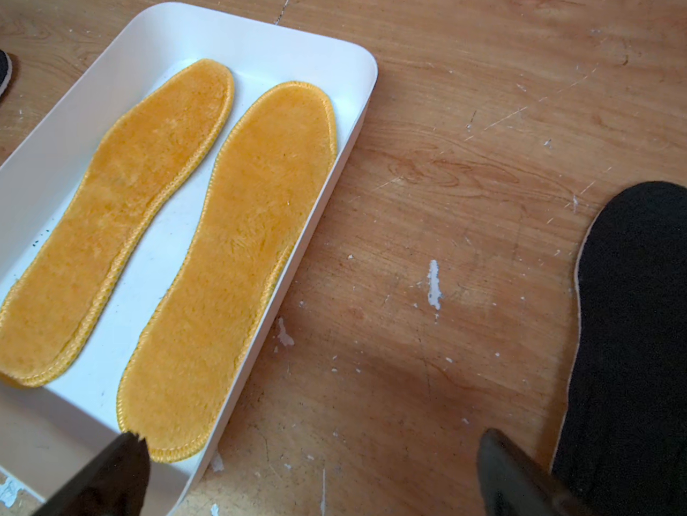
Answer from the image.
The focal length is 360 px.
> So which is further, the yellow insole at pixel (x=154, y=146) or the black insole at pixel (x=650, y=448)? Use a full sentence.
Of the two, the yellow insole at pixel (x=154, y=146) and the black insole at pixel (x=650, y=448), the farther is the yellow insole.
> Give me the longest visible dimension of the yellow insole at pixel (x=154, y=146). Use a full sentence.
The longest side of the yellow insole at pixel (x=154, y=146) is approximately 9.3 inches.
